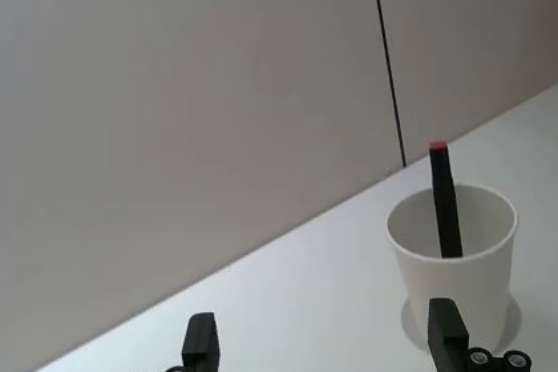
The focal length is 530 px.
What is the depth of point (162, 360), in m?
0.452
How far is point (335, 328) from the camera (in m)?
0.447
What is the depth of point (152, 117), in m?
0.473
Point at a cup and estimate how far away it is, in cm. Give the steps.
Location: (474, 278)
Edges: (396, 259), (510, 270)
Apparent size = √((510 - 396)² + (270 - 259)²) = 115 px
Real size ≈ 7.6 cm
Distance = focal length × real size / apparent size = 530 × 7.6 / 115 = 35.0 cm
